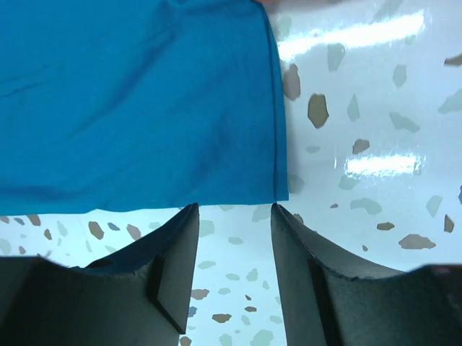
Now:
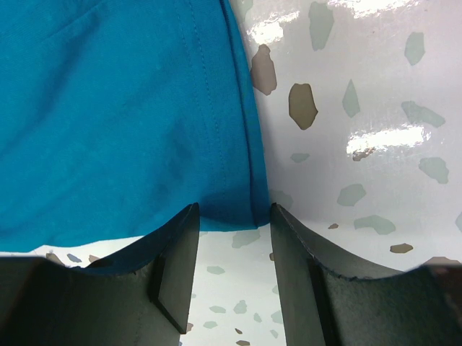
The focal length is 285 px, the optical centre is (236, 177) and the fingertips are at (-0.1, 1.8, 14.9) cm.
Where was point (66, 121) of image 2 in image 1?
[135, 109]
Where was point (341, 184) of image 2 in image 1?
[342, 172]
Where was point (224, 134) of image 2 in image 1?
[258, 128]
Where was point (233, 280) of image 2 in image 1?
[249, 250]
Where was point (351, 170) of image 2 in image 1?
[350, 161]
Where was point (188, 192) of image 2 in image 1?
[223, 171]
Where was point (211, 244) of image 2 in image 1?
[235, 216]
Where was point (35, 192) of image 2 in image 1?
[98, 164]
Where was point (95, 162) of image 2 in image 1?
[152, 142]
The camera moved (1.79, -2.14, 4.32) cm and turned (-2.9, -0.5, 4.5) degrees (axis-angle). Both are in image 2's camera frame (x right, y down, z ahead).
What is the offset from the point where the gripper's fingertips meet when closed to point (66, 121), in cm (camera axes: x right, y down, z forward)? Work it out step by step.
Same point in image 1: (135, 109)
Lens distortion: small
With the camera's turn undone = (135, 109) rotated by (2.9, 0.5, -4.5) degrees = (131, 102)
Shift in x = 131 - 66 = 65 px
Pixels from centre = 131 - 236 = -105 px
Depth = (focal length · move right - pixels from centre · move ahead) / shift = (285 · 1.79 - (-105) · 4.32) / 65 = (510.15 - (-453.6)) / 65 = 963.75 / 65 = 14.8 cm
Right of the camera = (x - centre x) · depth / focal length = (66 - 236) · 14.8 / 285 = -8.8 cm
Down from the camera = (y - centre y) · depth / focal length = (121 - 177) · 14.8 / 285 = -2.9 cm
From the fingertips = (right, down, depth) - fingertips = (-8.8, -2.9, 14.8) - (-0.1, 1.8, 14.9) = (-8.7, -4.7, -0.1) cm
Between the fingers? no
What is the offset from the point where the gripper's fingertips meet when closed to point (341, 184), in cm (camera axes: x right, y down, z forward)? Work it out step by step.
Same point in image 1: (342, 172)
Lens distortion: small
With the camera's turn undone = (342, 172) rotated by (2.9, 0.5, -4.5) degrees = (344, 149)
Shift in y = 149 - 184 = -35 px
Pixels from centre = 149 - 177 = -28 px
Depth = (focal length · move down - pixels from centre · move ahead) / shift = (285 · (-2.14) - (-28) · 4.32) / (-35) = (-609.9 - (-120.96)) / (-35) = -488.94 / (-35) = 14.0 cm
Right of the camera = (x - centre x) · depth / focal length = (341 - 236) · 14.0 / 285 = 5.2 cm
Down from the camera = (y - centre y) · depth / focal length = (184 - 177) · 14.0 / 285 = 0.3 cm
From the fingertips = (right, down, depth) - fingertips = (5.2, 0.3, 14.0) - (-0.1, 1.8, 14.9) = (5.3, -1.5, -0.9) cm
Between the fingers? no
